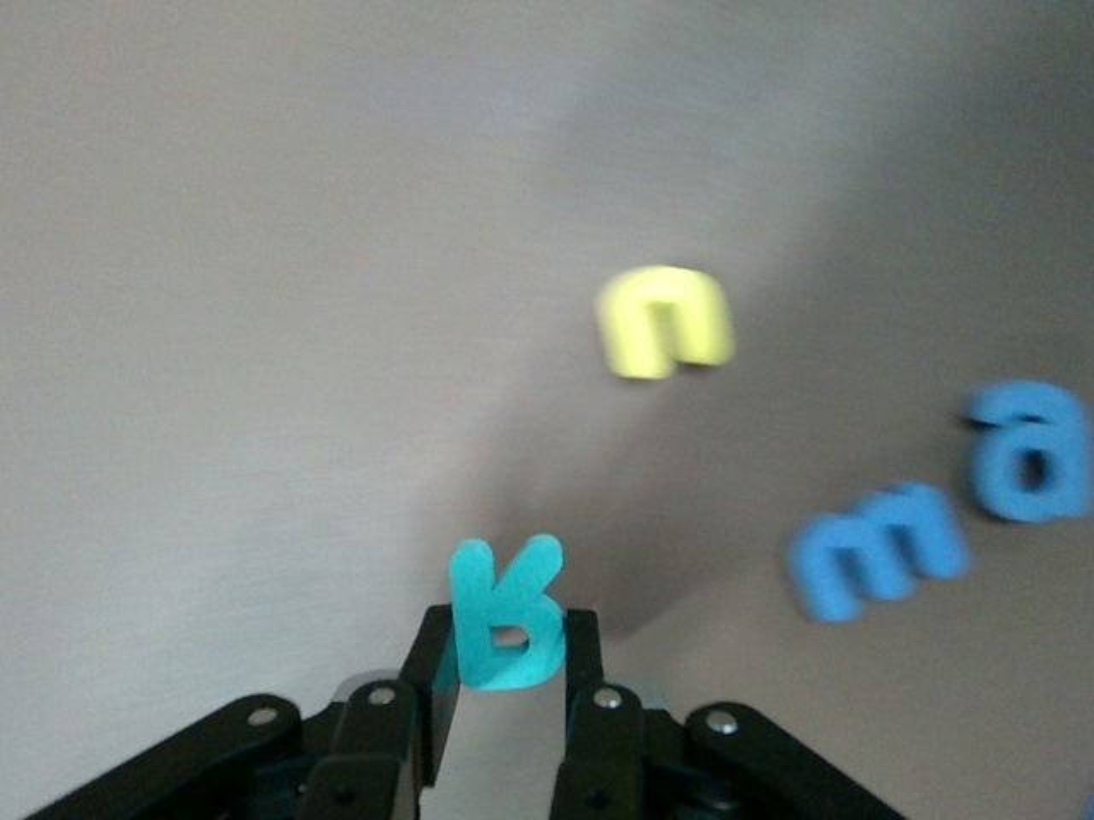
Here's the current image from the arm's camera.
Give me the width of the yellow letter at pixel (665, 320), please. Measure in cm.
~3.2 centimetres
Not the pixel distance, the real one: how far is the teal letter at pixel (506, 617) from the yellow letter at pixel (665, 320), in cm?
~7.9 centimetres
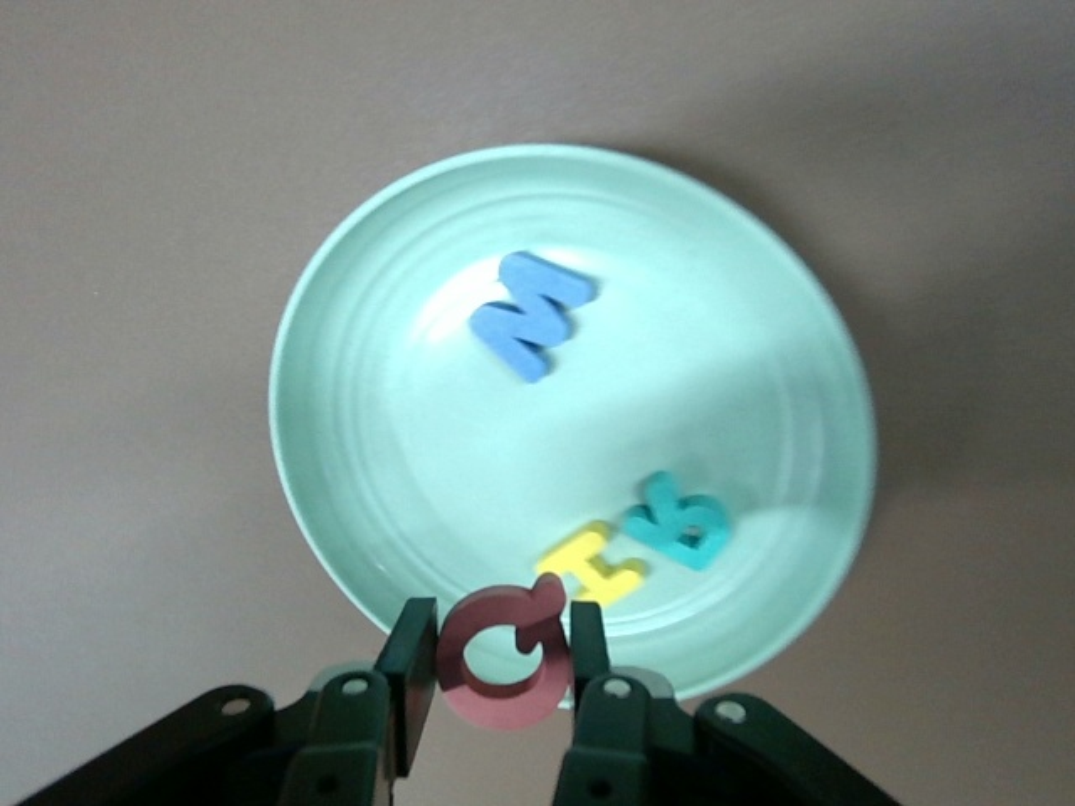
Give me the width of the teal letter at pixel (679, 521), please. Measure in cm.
~3.1 centimetres
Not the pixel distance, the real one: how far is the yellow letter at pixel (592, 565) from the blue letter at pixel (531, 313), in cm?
~9.5 centimetres
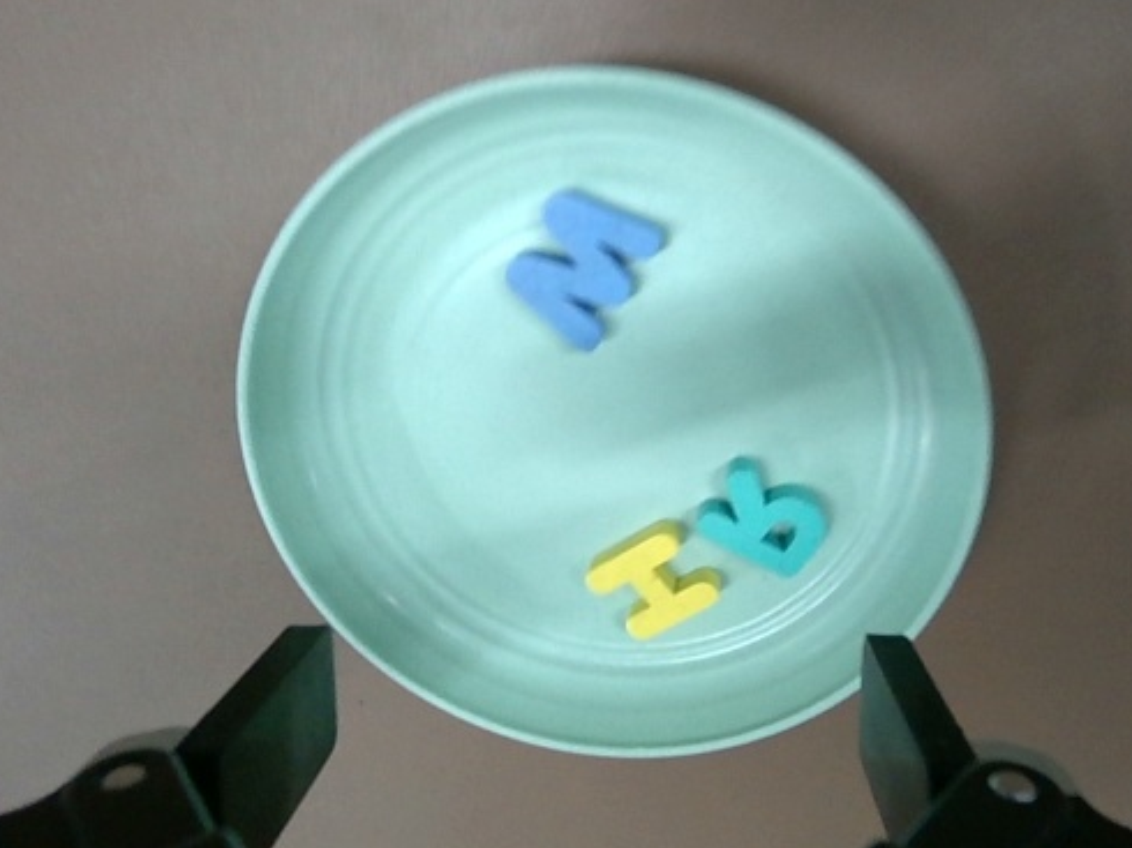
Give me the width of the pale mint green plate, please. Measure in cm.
~19.6 centimetres
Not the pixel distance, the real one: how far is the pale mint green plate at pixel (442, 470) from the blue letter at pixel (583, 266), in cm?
~7.9 centimetres
